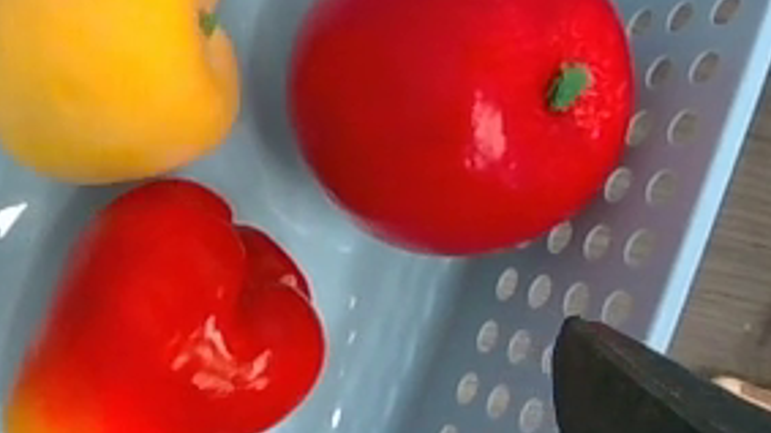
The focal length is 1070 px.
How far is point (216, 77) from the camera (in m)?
0.24
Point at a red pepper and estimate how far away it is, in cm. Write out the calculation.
Location: (172, 336)
Edge pixels: (52, 299), (291, 412)
Span in the image = √((291 − 52)² + (412 − 299)²) = 264 px
True span ≈ 5.9 cm
Distance from the camera = focal length × true span ÷ span in the image = 1070 × 5.9 ÷ 264 = 23.9 cm
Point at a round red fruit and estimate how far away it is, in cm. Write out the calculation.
Location: (461, 91)
Edge pixels: (290, 92), (633, 92)
Span in the image = 633 − 290 = 343 px
True span ≈ 7.8 cm
Distance from the camera = focal length × true span ÷ span in the image = 1070 × 7.8 ÷ 343 = 24.3 cm
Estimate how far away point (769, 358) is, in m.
0.33
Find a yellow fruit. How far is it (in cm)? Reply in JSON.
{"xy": [99, 42], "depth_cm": 22.1}
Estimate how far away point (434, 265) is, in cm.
30.1
